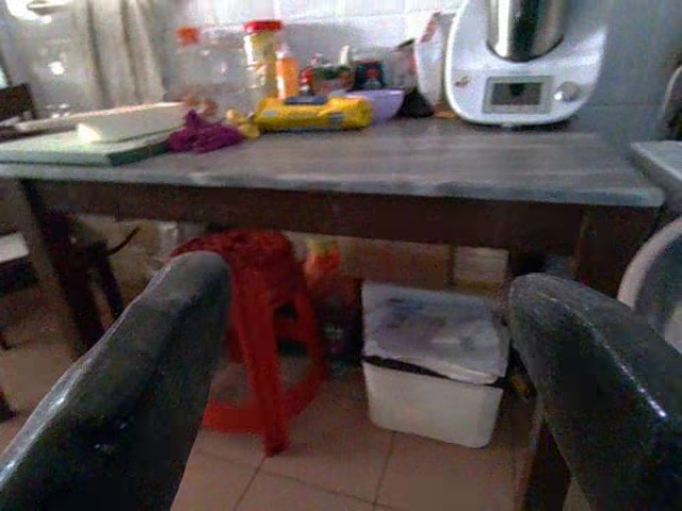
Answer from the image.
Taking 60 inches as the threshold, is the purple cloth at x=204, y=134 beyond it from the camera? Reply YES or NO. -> NO
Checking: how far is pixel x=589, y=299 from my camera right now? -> The range from the camera to pixel x=589, y=299 is 3.2 inches.
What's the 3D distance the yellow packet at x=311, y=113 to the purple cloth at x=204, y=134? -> In the real scene, the yellow packet at x=311, y=113 and the purple cloth at x=204, y=134 are separated by 8.9 inches, point to point.
